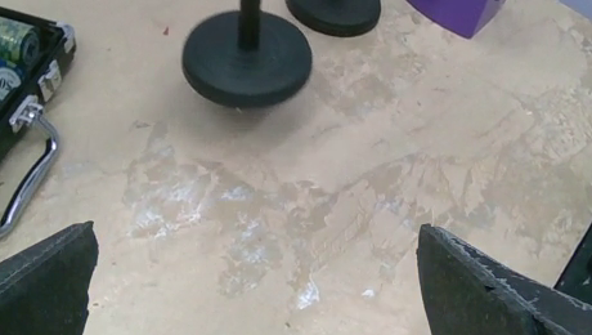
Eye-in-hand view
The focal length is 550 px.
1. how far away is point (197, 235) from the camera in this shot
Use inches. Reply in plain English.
The z-distance from the camera to point (197, 235) is 17in.
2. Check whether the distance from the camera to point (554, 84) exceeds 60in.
no
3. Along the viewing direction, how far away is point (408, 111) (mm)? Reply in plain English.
The distance from the camera to point (408, 111) is 552mm.
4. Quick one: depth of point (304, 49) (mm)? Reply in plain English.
Point (304, 49) appears at a camera distance of 464mm.
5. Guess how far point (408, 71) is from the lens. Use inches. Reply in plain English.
Point (408, 71) has a depth from the camera of 23in.
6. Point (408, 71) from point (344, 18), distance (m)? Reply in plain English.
Point (408, 71) and point (344, 18) sit about 0.09m from each other.
